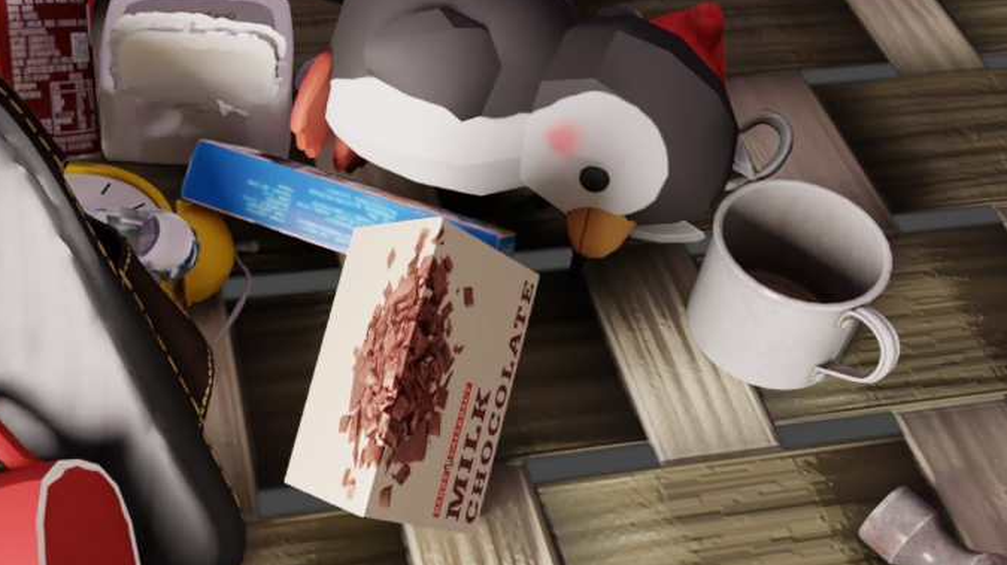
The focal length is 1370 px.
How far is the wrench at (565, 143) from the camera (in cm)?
72.2
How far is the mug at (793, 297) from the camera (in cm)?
66.3
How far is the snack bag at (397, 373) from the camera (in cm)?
51.9
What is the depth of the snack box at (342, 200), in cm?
67.6
